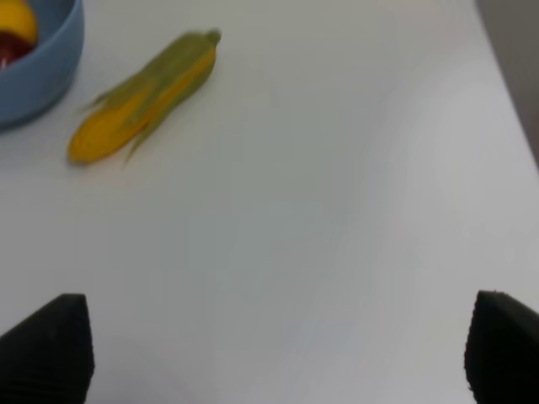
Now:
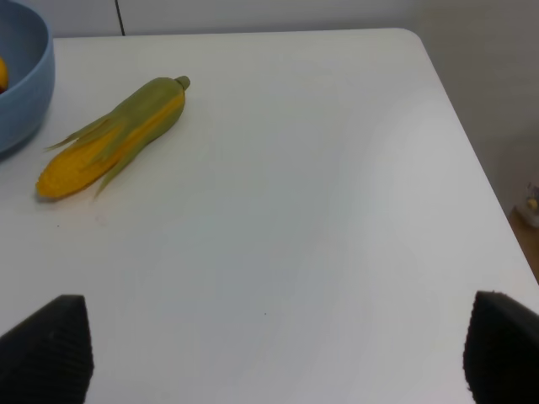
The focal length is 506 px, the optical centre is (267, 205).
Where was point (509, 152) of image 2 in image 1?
out of view
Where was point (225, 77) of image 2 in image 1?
[258, 30]
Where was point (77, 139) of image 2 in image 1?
[107, 100]
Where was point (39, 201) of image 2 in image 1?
[71, 164]
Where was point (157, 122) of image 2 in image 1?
[187, 81]
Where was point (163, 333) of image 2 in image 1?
[196, 301]
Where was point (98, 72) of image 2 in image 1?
[126, 26]
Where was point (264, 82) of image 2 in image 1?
[300, 35]
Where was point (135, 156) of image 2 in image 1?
[165, 117]
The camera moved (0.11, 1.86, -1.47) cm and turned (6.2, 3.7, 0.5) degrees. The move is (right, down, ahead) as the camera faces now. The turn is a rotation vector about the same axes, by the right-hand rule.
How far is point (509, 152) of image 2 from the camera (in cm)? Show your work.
Same point in image 1: out of view, so can't triangulate
Depth by eye ≈ 92.5 cm
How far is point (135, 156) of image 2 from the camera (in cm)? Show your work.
Same point in image 1: (165, 117)
Lens distortion: small
Without the rotation = (165, 117) rotated by (-6.2, -3.7, -0.5) degrees = (131, 173)
Shift in y = 173 - 156 = 17 px
Pixels from centre = 173 - 205 = -32 px
Depth = (focal length * move down - pixels from centre * move ahead) / shift = (506 * 1.86 - (-32) * (-1.47)) / 17 = (941.16 - 47.04) / 17 = 894.12 / 17 = 52.6 cm
